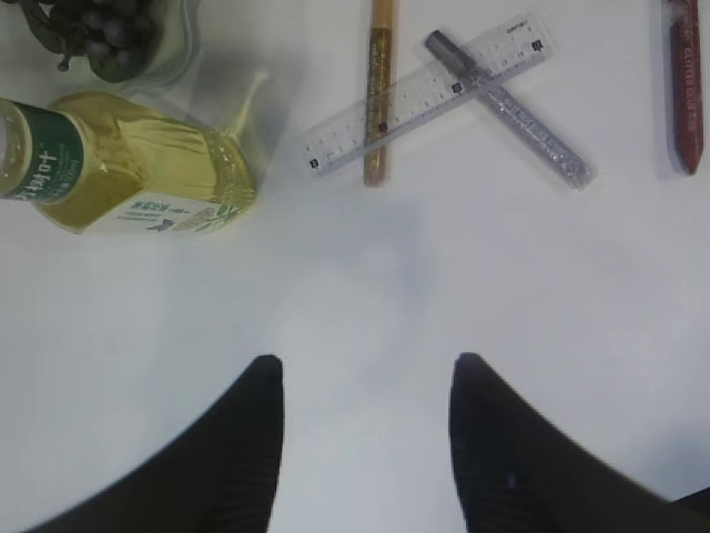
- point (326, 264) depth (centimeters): 36.9
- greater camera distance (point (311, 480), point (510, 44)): point (311, 480)
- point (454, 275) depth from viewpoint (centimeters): 34.7
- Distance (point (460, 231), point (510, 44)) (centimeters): 11.3
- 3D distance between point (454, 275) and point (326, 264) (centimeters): 8.5
